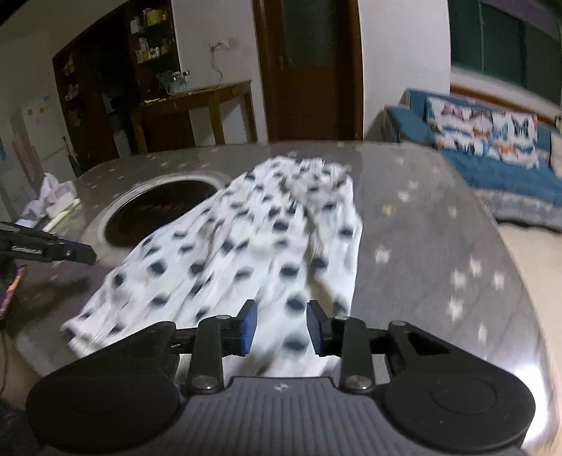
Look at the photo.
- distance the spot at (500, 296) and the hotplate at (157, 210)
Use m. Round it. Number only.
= 0.6
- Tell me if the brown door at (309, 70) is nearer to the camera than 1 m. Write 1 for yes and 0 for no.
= 0
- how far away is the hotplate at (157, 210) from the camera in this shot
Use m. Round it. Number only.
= 0.5
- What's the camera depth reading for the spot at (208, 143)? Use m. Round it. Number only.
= 2.5
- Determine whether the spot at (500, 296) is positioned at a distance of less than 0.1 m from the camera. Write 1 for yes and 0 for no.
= 0
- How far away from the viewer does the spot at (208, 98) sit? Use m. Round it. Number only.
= 1.4
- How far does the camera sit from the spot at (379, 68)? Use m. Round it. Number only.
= 1.7
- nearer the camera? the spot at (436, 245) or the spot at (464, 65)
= spot at (436, 245)
